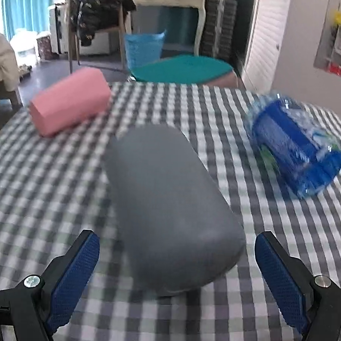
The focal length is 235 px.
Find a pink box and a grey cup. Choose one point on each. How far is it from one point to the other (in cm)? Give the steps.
Pink box: pixel (69, 105), depth ≈ 25.0 cm
Grey cup: pixel (169, 211), depth ≈ 11.6 cm
Difference in the image plane ≈ 15.9 cm
Depth difference = 25.0 − 11.6 = 13.4 cm
Total distance = √(difference in the image plane² + depth difference²) = √(15.9² + 13.4²) = 20.8 cm
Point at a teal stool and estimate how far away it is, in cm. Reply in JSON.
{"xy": [181, 70], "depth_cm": 58.4}
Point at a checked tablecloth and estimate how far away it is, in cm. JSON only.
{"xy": [40, 200], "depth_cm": 19.0}
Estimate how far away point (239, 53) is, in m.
2.080
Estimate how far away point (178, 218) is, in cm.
11.3
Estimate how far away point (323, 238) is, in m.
0.181
